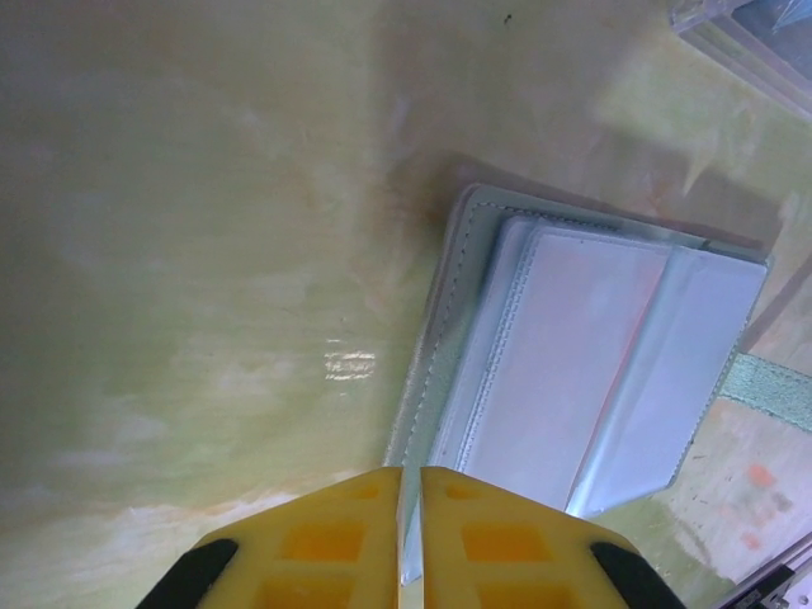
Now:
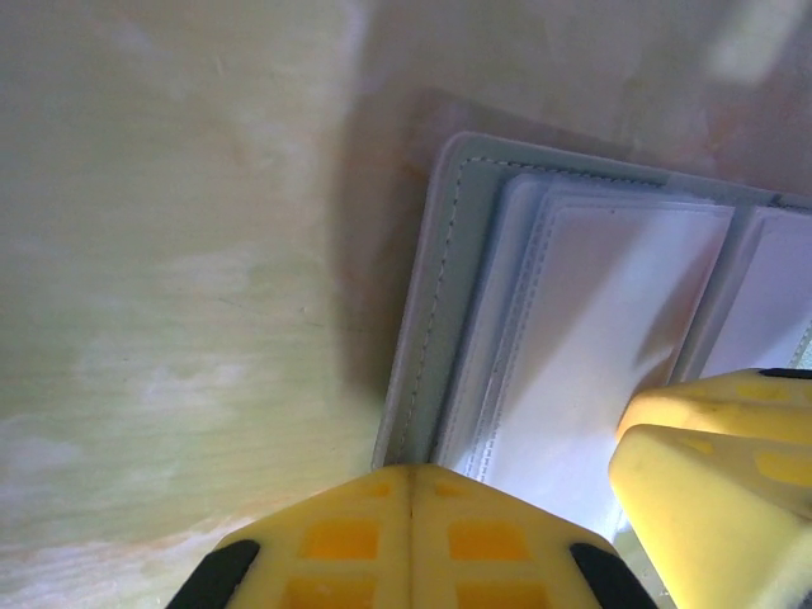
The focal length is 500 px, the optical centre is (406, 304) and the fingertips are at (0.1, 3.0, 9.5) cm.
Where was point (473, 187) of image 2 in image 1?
[480, 224]
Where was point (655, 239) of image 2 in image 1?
[611, 272]
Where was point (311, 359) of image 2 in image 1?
[345, 359]
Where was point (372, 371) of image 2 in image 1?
[390, 369]
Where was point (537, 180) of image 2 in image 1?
[525, 221]
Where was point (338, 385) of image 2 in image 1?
[364, 380]
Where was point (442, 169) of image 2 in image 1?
[459, 210]
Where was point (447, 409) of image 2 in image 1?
[449, 400]
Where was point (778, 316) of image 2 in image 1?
[707, 338]
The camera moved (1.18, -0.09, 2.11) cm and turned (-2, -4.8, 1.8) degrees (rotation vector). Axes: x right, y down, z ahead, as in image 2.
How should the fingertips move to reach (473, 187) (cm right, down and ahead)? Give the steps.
In image 1: (480, 224)
Lens distortion: small
With the camera's turn undone = (480, 224) rotated by (2, 4.8, -1.8) degrees = (521, 202)
Parallax in x = 521 - 473 = 48 px
Pixels from centre = 521 - 406 = 115 px
Depth = (focal length * move right - pixels from centre * move ahead) / parallax = (500 * 1.18 - 115 * 2.11) / 48 = (590 - 242.65) / 48 = 347.35 / 48 = 7.2 cm
Right of the camera = (x - centre x) * depth / focal length = (473 - 406) * 7.2 / 500 = 1.0 cm
Down from the camera = (y - centre y) * depth / focal length = (187 - 304) * 7.2 / 500 = -1.7 cm
From the fingertips = (right, down, depth) - fingertips = (1.0, -1.7, 7.2) - (0.1, 3.0, 9.5) = (0.9, -4.7, -2.3) cm
Would the fingertips close on that exact spot? no
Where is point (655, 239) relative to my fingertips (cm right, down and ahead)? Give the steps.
In image 1: (611, 272)
Lens distortion: small
With the camera's turn undone = (611, 272) rotated by (2, 4.8, -1.8) degrees = (661, 245)
Parallax in x = 661 - 655 = 6 px, too small to triangulate
Depth ~ 10.2 cm
Right of the camera = (x - centre x) * depth / focal length = (655 - 406) * 10.2 / 500 = 5.1 cm
Down from the camera = (y - centre y) * depth / focal length = (239 - 304) * 10.2 / 500 = -1.3 cm
From the fingertips = (right, down, depth) - fingertips = (5.1, -1.3, 10.2) - (0.1, 3.0, 9.5) = (5.0, -4.3, 0.7) cm
Would the fingertips close on that exact spot? no
